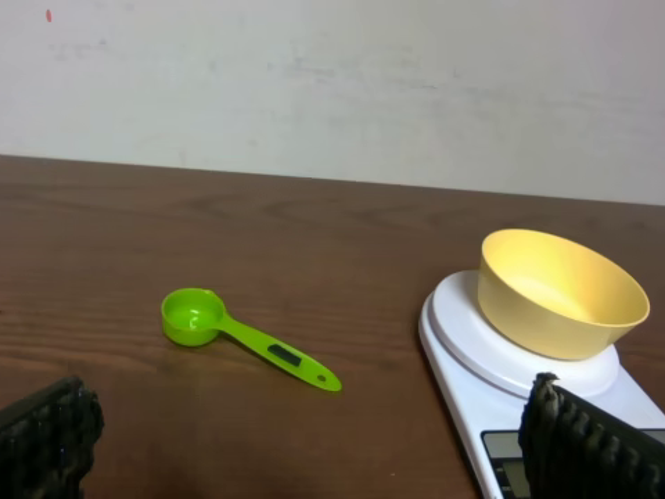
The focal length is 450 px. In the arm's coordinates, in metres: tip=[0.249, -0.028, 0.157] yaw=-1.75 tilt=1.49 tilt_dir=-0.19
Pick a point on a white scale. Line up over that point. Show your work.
White scale: at (485, 369)
Going straight down, the gripper lands: below the image
Error right in the image ≈ 0.133 m
Error up in the image ≈ 0.156 m
Image right, in the arm's axes = (cos(yaw), sin(yaw)) = (cos(-1.75), sin(-1.75)) = (-0.178, -0.984)
Image up, in the arm's axes = (-sin(yaw), cos(yaw)) = (0.984, -0.178)
Move = error right * image right + error up * image up = 0.133 * (-0.178, -0.984) + 0.156 * (0.984, -0.178) = (0.130, -0.159) m
New position = tip + move = (0.249, -0.028) + (0.130, -0.159) = (0.379, -0.187) m
Distance to move = sqrt(0.130^2 + (-0.159)^2) = 0.205 m
Lined up already (within 0.02 m)? 0.205 >= 0.02, so no
